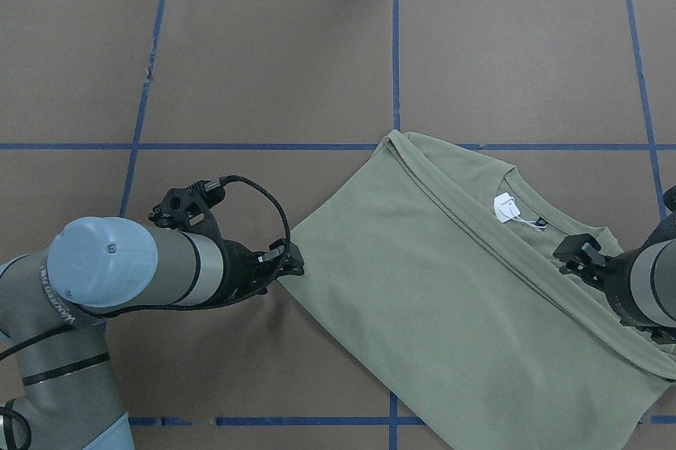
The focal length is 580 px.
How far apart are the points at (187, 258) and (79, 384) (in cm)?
14.6
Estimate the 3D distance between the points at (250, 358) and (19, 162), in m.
0.48
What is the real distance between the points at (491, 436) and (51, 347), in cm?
50.1
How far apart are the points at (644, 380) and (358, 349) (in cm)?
38.0
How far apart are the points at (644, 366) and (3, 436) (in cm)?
71.0
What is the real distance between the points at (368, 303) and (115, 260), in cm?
37.9
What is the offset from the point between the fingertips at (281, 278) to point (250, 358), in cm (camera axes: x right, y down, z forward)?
-4.0, 10.9, -0.6
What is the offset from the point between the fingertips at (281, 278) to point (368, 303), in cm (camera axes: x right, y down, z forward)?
11.9, 3.6, 0.3
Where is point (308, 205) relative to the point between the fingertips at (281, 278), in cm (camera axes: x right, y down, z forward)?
2.5, -10.1, 7.1
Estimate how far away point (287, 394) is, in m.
0.77
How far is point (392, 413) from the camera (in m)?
0.76
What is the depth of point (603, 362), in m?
0.78
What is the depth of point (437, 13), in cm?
98.6
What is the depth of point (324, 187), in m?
0.88
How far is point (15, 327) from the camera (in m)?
0.53
